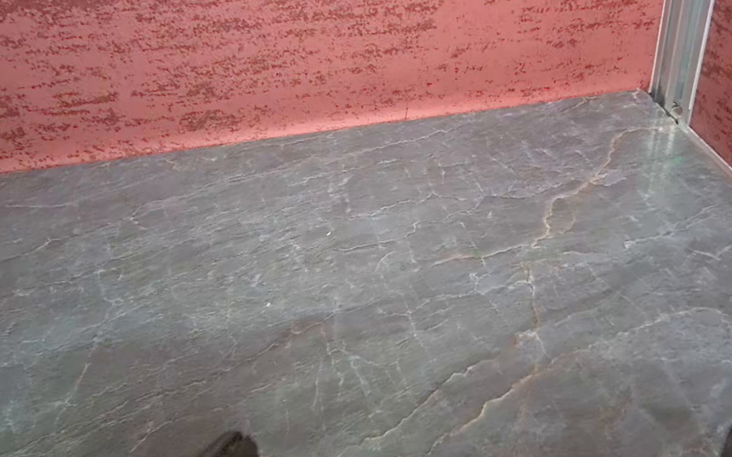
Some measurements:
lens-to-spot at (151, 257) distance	37 centimeters.
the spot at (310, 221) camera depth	36 centimeters.
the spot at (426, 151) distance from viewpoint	40 centimeters.
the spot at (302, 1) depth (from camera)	42 centimeters.
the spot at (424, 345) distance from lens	26 centimeters.
